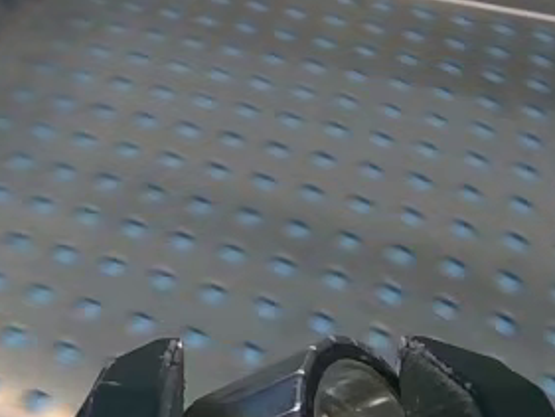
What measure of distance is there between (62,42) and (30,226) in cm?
9.7

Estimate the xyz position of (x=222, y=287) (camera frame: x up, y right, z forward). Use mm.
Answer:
(-24, -17, 233)

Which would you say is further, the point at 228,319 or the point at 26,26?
the point at 26,26

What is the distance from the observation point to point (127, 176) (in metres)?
0.263

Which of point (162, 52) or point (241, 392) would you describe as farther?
point (162, 52)

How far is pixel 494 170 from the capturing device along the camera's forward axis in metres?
0.279

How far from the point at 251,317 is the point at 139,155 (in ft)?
0.258

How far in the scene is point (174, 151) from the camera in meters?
0.273

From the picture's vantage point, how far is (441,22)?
332 millimetres

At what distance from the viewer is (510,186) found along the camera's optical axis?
0.274 meters

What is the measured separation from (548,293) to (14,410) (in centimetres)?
16.1

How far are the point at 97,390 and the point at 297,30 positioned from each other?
26.4 centimetres

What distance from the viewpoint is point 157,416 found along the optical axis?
0.241ft

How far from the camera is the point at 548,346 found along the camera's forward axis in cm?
23.0

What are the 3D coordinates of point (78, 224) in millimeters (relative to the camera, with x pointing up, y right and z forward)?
(-5, -64, 246)

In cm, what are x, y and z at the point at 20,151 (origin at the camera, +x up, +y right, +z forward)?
(2.0, -8.9, 26.5)

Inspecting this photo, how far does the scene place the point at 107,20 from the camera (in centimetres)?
31.8

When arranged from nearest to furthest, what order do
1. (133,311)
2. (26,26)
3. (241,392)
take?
(241,392) → (133,311) → (26,26)

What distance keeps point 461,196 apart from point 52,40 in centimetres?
16.7

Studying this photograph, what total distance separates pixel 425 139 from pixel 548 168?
43mm

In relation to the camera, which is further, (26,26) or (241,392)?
(26,26)

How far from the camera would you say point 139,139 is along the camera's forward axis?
0.906 ft

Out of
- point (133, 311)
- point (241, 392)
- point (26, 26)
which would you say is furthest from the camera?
point (26, 26)
